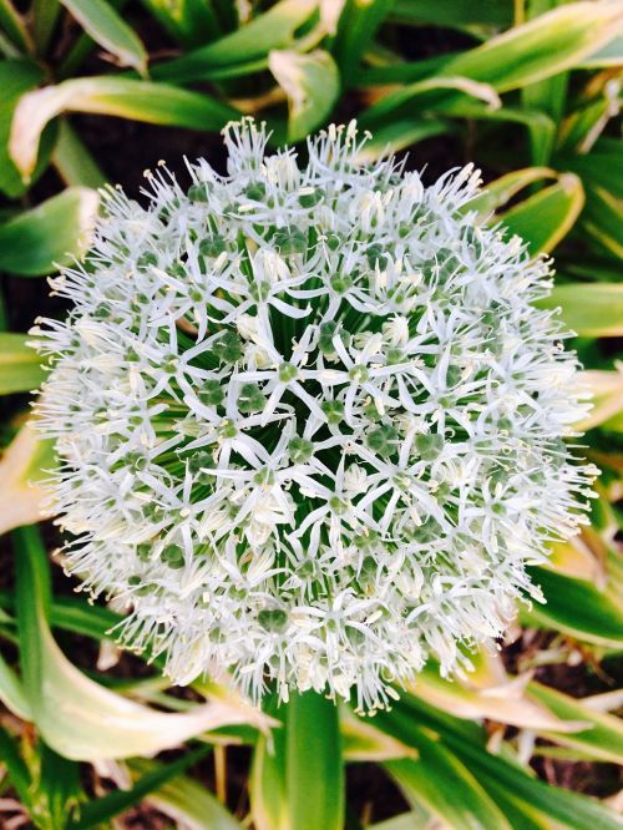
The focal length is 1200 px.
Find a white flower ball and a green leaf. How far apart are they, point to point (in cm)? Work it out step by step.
White flower ball: at (308, 419), depth ≈ 26.7 cm
Green leaf: at (86, 699), depth ≈ 30.7 cm
Difference across the image ≈ 9.2 cm
Depth difference = 30.7 - 26.7 = 4.0 cm
Total distance = √(difference across the image² + depth difference²) = √(9.2² + 4.0²) = 10.0 cm
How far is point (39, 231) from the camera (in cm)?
33.5
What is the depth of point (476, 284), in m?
0.29
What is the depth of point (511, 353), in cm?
28.3
